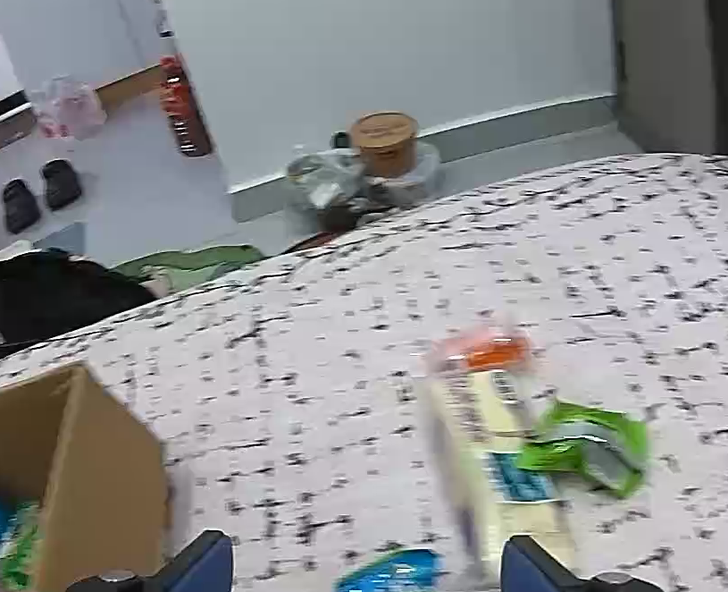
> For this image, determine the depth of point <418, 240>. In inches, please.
The depth is 17.9in.
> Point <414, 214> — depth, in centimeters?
About 49.6cm from the camera.
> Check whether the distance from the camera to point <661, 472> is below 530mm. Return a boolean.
True
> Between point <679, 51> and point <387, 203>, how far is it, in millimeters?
approx 661mm
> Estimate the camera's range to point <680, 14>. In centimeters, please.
Approximately 108.3cm.
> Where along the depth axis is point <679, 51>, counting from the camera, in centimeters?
About 113.1cm from the camera.
